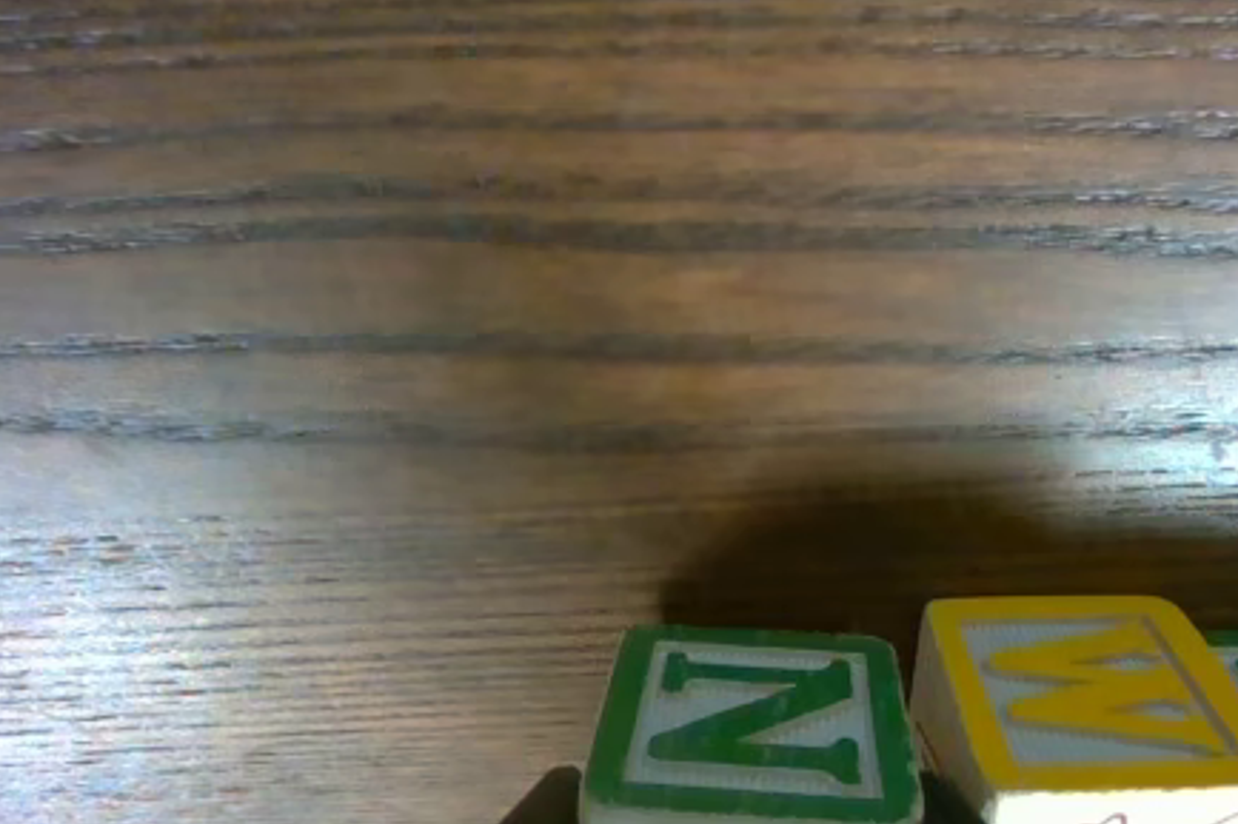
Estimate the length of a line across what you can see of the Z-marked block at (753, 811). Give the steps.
True size ≈ 2.8 cm
Edge pixels: (583, 811), (919, 811)
Size in the image = 919 − 583 = 336 px
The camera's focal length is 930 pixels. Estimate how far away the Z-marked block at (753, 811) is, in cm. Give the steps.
Distance = focal length × true size ÷ size in the image = 930 × 2.8 ÷ 336 = 7.8 cm
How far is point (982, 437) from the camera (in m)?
0.097
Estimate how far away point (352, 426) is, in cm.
9.5
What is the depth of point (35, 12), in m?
0.076
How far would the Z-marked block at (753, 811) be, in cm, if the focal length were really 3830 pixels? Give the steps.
Distance = focal length × true size ÷ size in the image = 3830 × 2.8 ÷ 336 = 31.9 cm
